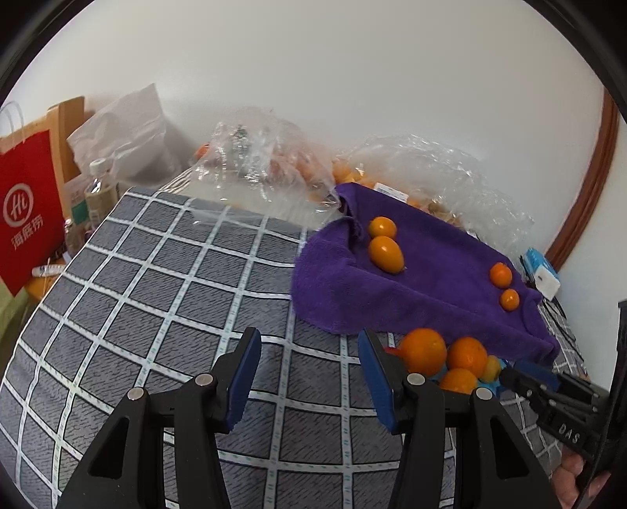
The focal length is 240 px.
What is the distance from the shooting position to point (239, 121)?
286 millimetres

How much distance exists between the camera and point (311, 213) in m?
0.261

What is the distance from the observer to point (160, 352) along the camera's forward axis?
0.124 m

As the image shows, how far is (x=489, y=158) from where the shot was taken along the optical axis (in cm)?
37.7

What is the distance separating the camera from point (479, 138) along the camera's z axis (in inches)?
13.94

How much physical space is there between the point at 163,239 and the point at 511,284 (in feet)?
1.595

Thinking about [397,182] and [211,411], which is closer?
[211,411]

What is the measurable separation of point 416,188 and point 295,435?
42.0 cm

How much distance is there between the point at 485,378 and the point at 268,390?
191mm

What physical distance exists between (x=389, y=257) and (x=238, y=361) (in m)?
0.184

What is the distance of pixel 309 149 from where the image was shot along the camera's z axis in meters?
0.334

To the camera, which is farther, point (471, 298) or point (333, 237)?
point (471, 298)

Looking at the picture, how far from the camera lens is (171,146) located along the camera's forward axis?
42.9cm

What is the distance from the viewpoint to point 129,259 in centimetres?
16.3

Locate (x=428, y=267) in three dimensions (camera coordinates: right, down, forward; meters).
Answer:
(0.146, -0.005, 0.273)

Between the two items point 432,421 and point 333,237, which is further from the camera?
point 333,237

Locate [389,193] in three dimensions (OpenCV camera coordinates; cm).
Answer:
(12.9, -12.7, 36.1)
